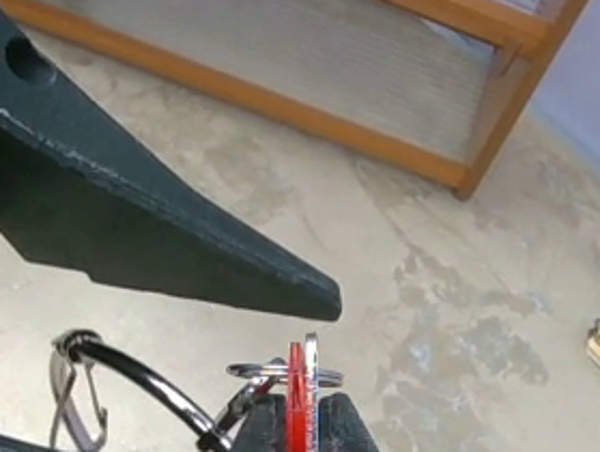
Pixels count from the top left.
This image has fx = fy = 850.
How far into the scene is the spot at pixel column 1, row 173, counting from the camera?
16.1 cm
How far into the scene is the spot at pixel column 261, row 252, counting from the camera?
17.1 cm
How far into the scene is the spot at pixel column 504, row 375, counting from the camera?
55.3 cm
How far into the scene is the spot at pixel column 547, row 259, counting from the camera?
61.8 cm
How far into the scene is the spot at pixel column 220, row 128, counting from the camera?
62.9 cm
